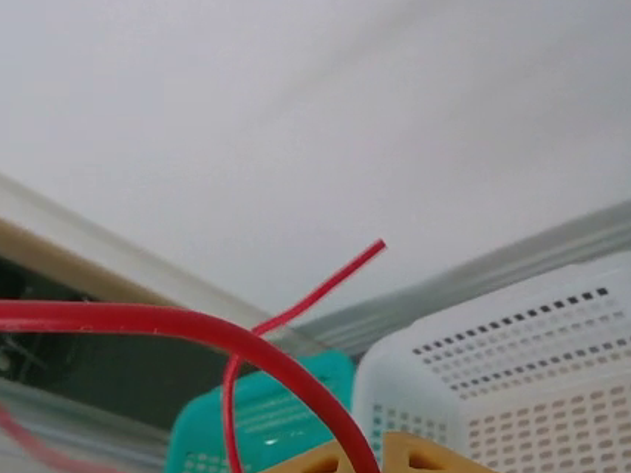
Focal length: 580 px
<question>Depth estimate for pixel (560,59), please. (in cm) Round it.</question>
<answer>Around 35 cm.</answer>
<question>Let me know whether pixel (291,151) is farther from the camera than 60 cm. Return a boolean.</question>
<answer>false</answer>
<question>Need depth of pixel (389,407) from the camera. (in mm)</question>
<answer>Looks like 473 mm.</answer>
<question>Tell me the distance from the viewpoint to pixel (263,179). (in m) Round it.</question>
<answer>Roughly 0.47 m from the viewpoint.</answer>
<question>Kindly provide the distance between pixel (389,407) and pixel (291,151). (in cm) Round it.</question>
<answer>Approximately 22 cm.</answer>
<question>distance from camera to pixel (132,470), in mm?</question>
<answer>Estimated at 826 mm.</answer>
